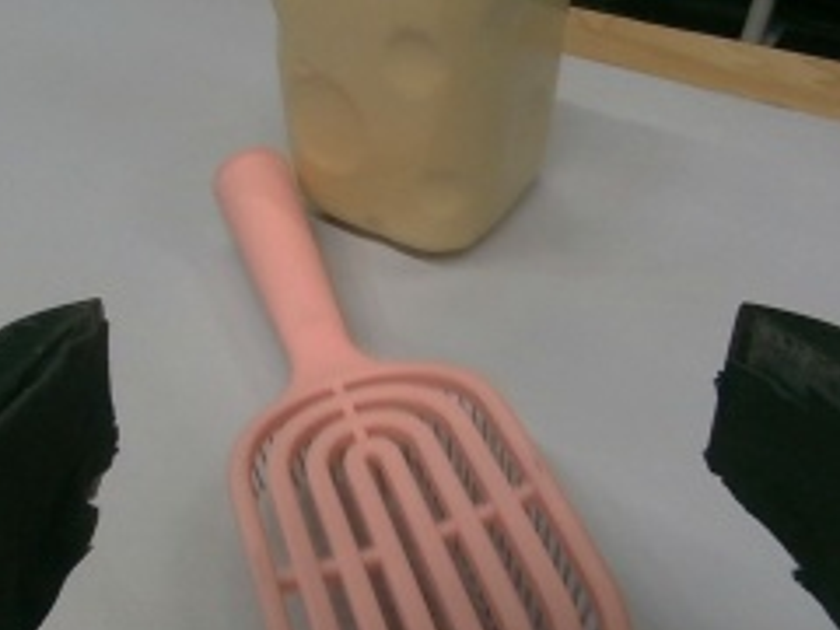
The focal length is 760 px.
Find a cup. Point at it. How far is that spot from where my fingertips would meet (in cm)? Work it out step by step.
Where the fingertips would meet: at (394, 348), depth ≈ 11.2 cm
Cup: at (421, 54), depth ≈ 22.5 cm
Ahead = object depth - fingertip depth = 22.5 - 11.2 = 11.3 cm
Right of the fingertips ≈ 1.7 cm
Down from the fingertips ≈ -8.0 cm
Distance = √(ahead² + right² + down²) = √(11.3² + 1.7² + (-8.0)²) = 13.9 cm
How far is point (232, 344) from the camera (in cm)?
26.3
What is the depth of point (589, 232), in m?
0.292
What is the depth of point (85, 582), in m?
0.205
